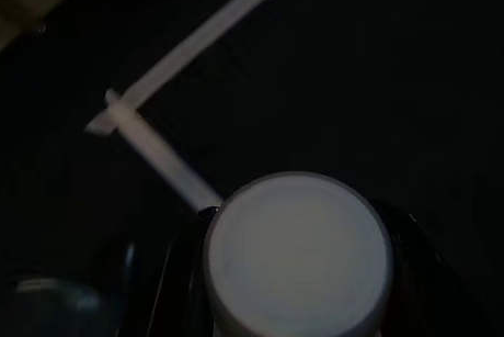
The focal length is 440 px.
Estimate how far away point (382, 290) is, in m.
0.070
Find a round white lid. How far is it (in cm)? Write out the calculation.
Position in the image: (298, 245)
Edge pixels: (207, 258), (390, 258)
Size in pixels = 390 - 207 = 183 px
Physical size ≈ 3.1 cm
Depth = focal length * physical size / size in pixels = 440 * 3.1 / 183 = 7.5 cm
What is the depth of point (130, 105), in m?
0.668
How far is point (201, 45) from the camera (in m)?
0.697
